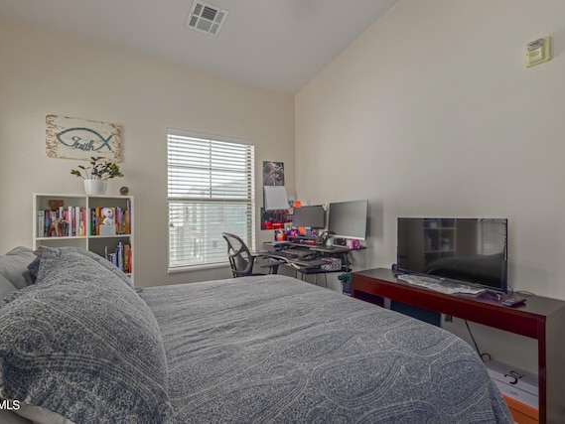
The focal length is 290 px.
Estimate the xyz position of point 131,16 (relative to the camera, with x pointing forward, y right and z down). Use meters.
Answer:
(2.64, -1.40, -1.81)

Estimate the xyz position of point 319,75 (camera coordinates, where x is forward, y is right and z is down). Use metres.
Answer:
(3.93, 0.48, -1.81)

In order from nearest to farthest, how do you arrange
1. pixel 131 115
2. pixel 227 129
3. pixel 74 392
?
pixel 74 392
pixel 131 115
pixel 227 129

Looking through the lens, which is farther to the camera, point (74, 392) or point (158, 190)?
point (158, 190)

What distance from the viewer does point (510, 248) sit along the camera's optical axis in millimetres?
2163

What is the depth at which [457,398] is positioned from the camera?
3.25 feet

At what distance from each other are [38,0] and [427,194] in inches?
147

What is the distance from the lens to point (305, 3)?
276 centimetres

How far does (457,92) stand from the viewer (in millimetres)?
2454

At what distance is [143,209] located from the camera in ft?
10.3

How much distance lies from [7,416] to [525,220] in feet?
8.80

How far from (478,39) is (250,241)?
121 inches

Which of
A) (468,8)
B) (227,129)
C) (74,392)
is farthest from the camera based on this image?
(227,129)

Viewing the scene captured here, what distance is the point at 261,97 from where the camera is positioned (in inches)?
159

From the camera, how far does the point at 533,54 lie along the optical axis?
200 centimetres

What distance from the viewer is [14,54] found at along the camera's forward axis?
254cm

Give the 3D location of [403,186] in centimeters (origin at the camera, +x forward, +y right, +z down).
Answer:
(287, 115, -25)

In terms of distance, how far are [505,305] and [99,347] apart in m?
2.11

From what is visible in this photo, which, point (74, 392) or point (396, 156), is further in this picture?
point (396, 156)

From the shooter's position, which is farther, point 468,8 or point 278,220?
point 278,220

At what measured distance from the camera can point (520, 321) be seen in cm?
174

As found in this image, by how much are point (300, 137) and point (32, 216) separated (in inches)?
129

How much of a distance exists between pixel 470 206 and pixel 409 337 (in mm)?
1652
